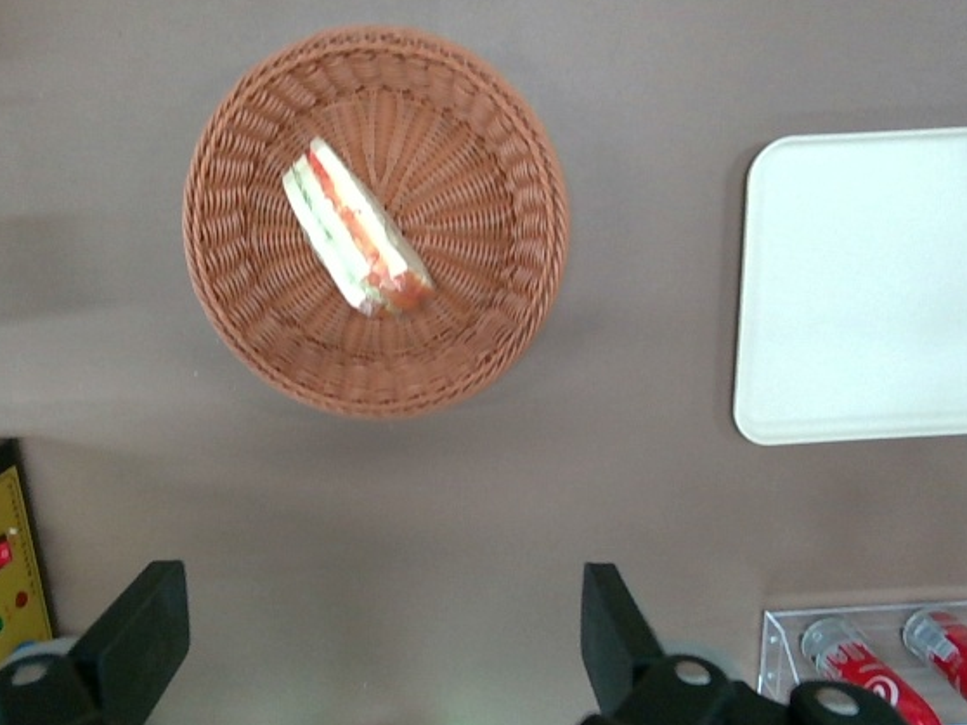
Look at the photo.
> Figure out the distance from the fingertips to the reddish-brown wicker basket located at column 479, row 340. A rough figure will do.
That's about 402 millimeters.
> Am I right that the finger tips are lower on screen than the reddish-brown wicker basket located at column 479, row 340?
Yes.
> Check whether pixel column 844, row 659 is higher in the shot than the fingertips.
No.
